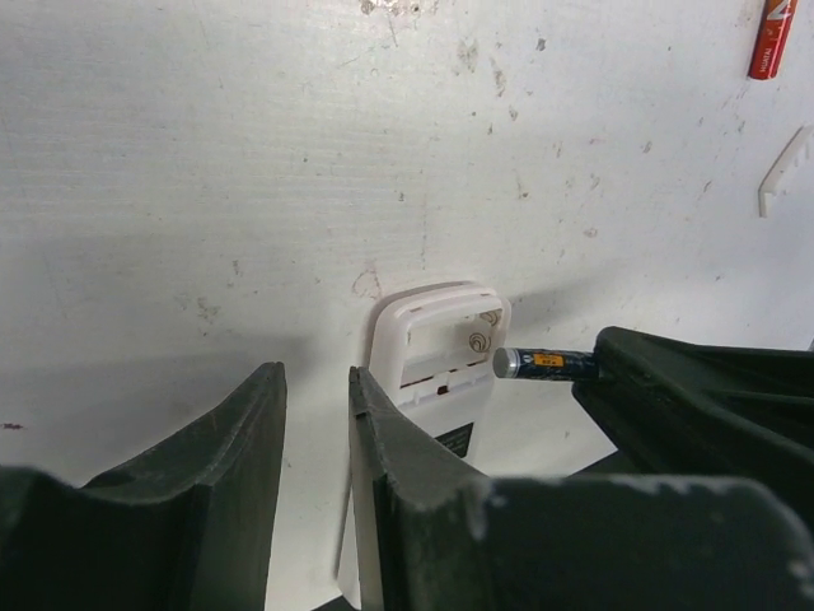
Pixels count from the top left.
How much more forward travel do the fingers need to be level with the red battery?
178 millimetres

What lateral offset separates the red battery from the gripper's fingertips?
Right 203 millimetres

